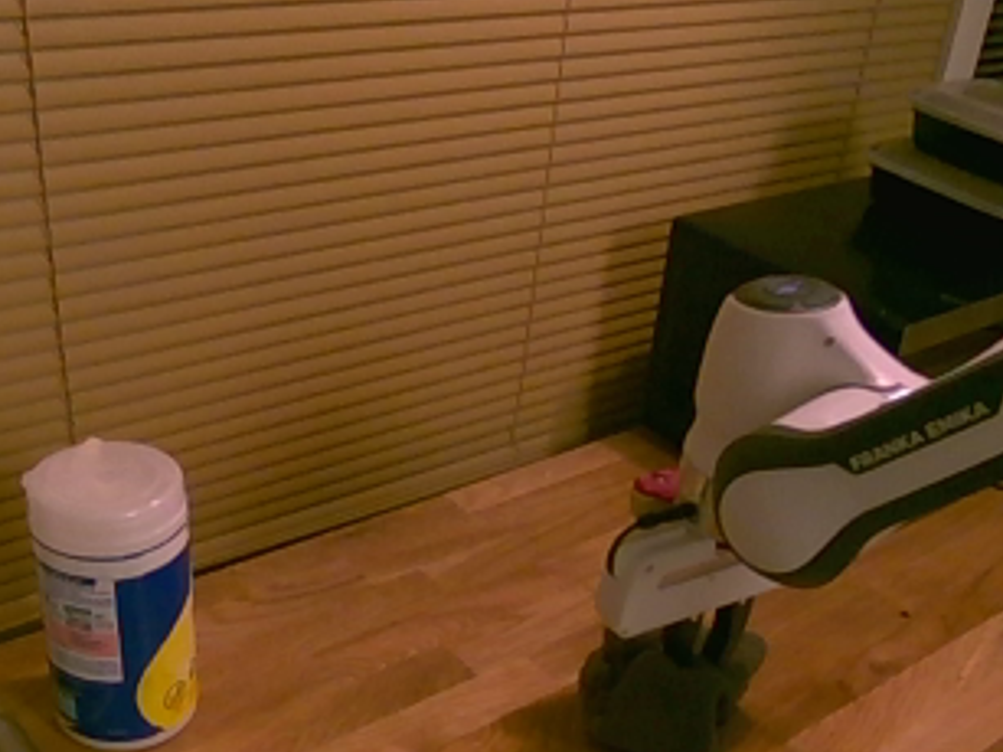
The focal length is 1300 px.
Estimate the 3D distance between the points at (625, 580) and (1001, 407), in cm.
31.8
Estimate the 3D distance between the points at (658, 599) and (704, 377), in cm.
16.6
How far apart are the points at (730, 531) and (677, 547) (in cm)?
13.3
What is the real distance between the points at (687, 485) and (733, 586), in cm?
10.2
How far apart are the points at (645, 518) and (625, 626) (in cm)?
8.5
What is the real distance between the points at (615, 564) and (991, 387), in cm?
31.7
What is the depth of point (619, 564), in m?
0.910
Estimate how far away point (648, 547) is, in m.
0.901
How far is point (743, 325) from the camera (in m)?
0.822
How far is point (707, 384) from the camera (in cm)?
85.9
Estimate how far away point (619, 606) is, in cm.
92.3
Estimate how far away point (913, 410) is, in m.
0.681
